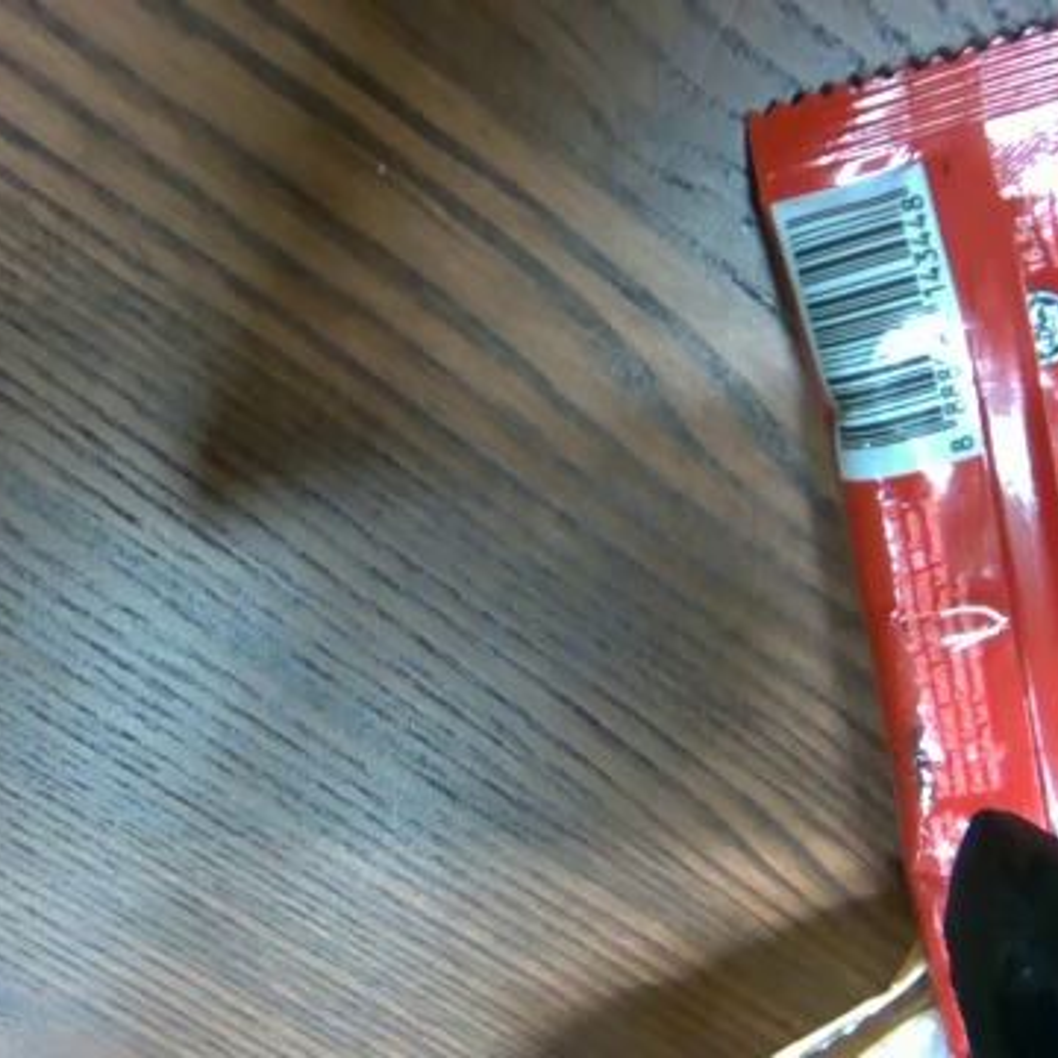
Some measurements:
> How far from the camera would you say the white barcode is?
0.104m
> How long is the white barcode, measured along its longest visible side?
0.033m
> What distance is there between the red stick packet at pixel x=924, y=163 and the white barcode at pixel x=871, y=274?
0.012m
